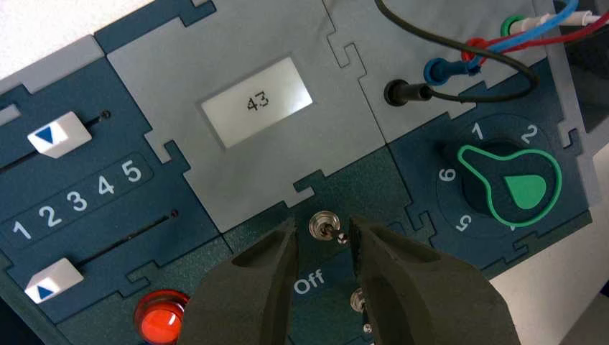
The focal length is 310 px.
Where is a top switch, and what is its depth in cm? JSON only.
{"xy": [325, 226], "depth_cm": 16.7}
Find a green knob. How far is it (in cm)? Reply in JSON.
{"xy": [513, 187], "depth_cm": 15.6}
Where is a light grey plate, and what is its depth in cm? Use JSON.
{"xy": [172, 79], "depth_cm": 14.3}
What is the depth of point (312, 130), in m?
0.157
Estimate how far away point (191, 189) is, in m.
0.155
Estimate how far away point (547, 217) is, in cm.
18.8
